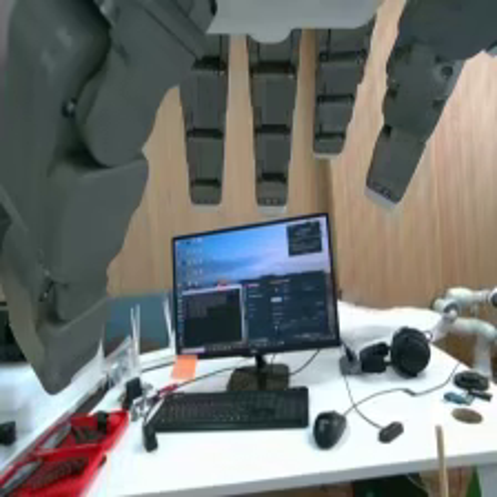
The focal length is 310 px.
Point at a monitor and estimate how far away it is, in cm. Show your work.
Location: (256, 291)
Opposite edges: (176, 297), (333, 281)
Size in the image = √((333 − 176)² + (297 − 281)²) = 158 px
Real size ≈ 52.5 cm
Depth = focal length × real size / size in the image = 310 × 52.5 / 158 = 103.0 cm
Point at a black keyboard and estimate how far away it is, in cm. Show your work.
Location: (267, 409)
Opposite edges: (156, 414), (306, 408)
Size in the image = √((306 − 156)² + (414 − 408)²) = 150 px
Real size ≈ 42.8 cm
Depth = focal length × real size / size in the image = 310 × 42.8 / 150 = 88.5 cm
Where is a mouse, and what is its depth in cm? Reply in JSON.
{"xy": [329, 427], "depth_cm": 68.1}
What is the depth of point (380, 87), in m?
2.44
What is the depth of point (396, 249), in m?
2.45
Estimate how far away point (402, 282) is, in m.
2.45
